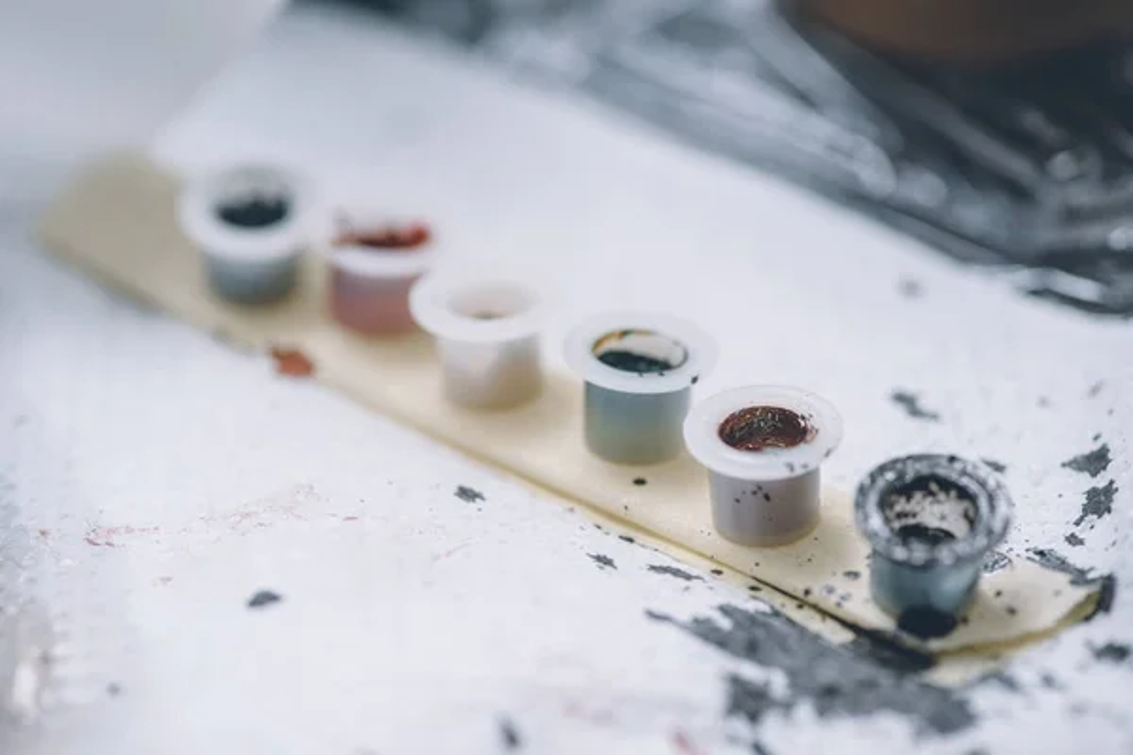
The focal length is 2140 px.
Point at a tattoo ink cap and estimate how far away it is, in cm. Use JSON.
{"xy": [930, 531], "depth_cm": 18.5}
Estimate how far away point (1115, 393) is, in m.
0.208
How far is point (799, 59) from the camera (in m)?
0.270
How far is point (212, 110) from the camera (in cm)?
27.0
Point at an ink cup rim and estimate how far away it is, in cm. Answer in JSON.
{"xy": [767, 457], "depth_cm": 19.0}
